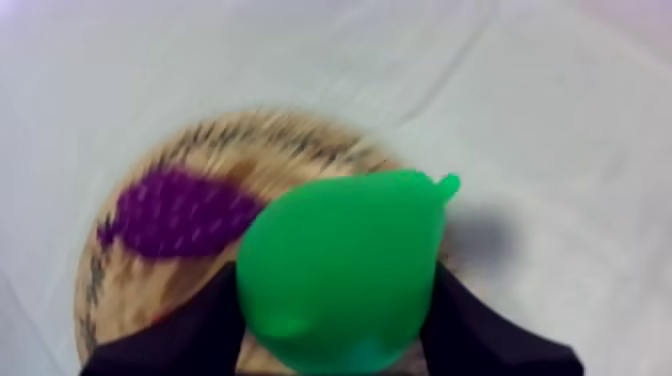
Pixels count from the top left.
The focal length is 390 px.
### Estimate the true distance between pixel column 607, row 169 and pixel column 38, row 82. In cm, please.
Around 67.8 cm

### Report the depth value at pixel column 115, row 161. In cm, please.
Around 33.3 cm

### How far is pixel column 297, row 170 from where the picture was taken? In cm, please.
Around 30.8 cm

